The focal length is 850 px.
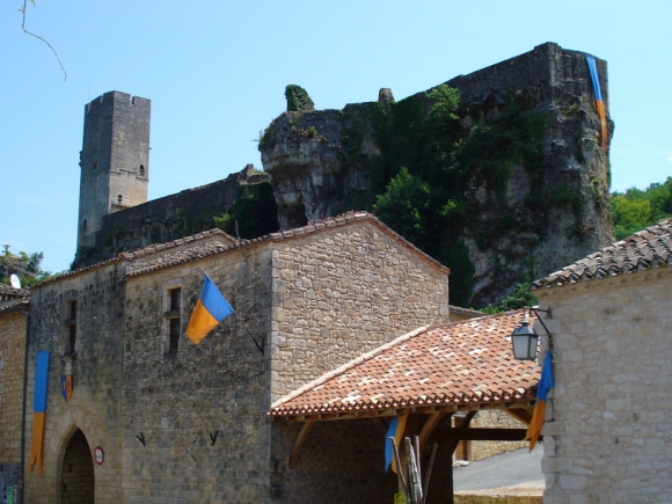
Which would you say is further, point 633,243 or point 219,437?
point 219,437

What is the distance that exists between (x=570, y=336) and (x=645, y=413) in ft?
3.92

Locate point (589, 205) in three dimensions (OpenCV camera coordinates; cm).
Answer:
(787, -144, 2643)

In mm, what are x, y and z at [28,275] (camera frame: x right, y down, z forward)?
(-20300, 1528, 55575)

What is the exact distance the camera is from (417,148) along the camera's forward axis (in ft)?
100

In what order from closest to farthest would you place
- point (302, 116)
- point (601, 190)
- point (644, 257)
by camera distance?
1. point (644, 257)
2. point (601, 190)
3. point (302, 116)

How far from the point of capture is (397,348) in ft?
46.6

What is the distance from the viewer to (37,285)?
19.5 m

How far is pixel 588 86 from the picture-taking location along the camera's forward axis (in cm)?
2790

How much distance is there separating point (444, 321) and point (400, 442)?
15.7 feet

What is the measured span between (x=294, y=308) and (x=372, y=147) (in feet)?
62.9

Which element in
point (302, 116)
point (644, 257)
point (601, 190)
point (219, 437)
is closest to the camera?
point (644, 257)

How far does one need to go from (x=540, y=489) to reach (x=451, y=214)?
11830mm

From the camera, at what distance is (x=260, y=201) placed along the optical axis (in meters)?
37.0

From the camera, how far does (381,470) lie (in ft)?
46.0

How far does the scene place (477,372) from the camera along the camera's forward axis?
11.4m

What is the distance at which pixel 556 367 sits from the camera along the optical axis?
32.1ft

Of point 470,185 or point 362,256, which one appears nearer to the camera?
point 362,256

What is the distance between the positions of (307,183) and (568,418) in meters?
23.6

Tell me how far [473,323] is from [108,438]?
285 inches

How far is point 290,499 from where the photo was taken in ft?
41.1

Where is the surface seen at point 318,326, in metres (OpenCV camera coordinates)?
(-0.29, 1.20, 13.70)

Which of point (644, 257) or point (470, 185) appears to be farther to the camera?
point (470, 185)
